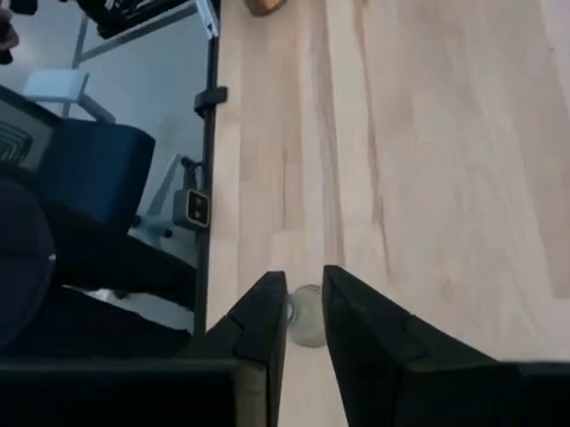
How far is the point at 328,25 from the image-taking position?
21.68 inches

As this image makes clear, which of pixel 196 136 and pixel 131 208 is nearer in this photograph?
pixel 131 208

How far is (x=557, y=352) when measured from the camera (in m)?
0.341

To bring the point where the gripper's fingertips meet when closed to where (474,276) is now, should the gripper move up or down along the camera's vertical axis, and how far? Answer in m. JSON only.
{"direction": "down", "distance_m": 0.043}

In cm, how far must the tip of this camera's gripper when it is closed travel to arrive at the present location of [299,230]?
36.7

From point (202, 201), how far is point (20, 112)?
1054 millimetres

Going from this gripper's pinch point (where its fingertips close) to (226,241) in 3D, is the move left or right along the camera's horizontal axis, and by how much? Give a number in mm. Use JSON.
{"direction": "left", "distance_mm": 84}

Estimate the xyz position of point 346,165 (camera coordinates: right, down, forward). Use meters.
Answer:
(0.074, -0.058, 0.476)

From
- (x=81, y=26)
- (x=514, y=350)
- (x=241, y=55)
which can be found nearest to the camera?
(x=514, y=350)

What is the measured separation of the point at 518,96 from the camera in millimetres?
417

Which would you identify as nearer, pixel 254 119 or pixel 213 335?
pixel 213 335

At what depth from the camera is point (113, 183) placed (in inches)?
43.42

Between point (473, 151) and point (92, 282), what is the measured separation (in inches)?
32.55

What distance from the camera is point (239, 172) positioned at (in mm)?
541

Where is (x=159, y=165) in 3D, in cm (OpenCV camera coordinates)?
(-59.1, -22.6, 179.9)

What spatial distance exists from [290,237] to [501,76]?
0.965ft

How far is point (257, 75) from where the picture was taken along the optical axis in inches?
22.86

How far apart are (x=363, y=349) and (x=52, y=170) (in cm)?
142.4

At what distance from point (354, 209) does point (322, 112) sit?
14.4 cm

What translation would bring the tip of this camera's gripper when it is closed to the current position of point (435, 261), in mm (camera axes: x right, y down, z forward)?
(148, 30, 293)

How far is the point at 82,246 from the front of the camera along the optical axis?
32.54 inches

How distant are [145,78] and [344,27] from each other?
1.835 m

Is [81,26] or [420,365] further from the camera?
[81,26]

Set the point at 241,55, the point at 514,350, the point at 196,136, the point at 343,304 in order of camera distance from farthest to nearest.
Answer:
the point at 196,136, the point at 241,55, the point at 514,350, the point at 343,304

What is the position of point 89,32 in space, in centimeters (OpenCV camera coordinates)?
(-130.9, -121.2, 252.3)

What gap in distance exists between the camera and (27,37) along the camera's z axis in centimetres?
263.0

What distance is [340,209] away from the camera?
46.2cm
